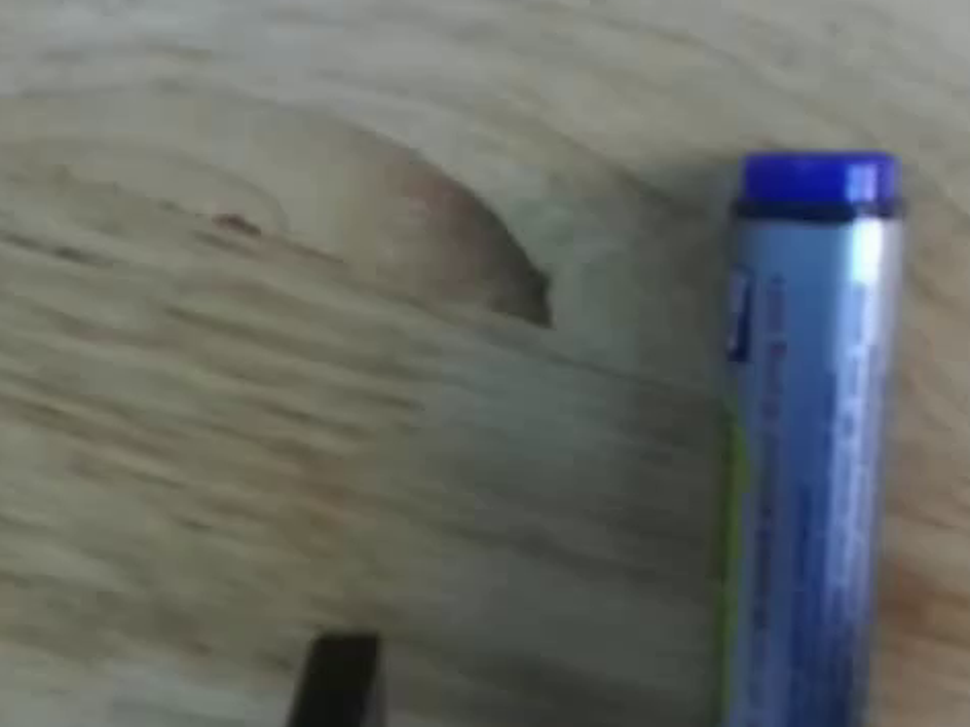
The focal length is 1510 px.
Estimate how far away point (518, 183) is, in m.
0.174
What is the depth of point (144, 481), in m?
0.183
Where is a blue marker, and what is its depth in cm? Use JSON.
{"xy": [812, 290], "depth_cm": 16.2}
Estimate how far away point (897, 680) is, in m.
0.188
